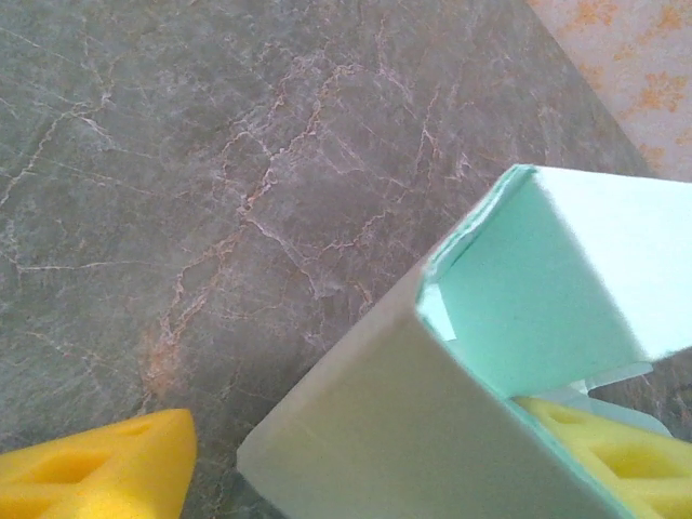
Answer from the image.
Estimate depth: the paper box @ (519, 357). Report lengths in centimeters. 7.7
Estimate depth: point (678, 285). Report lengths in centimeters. 7.7
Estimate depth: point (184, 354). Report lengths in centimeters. 12.8
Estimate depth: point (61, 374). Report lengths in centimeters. 10.9
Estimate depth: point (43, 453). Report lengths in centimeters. 7.1
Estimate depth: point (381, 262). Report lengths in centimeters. 19.0
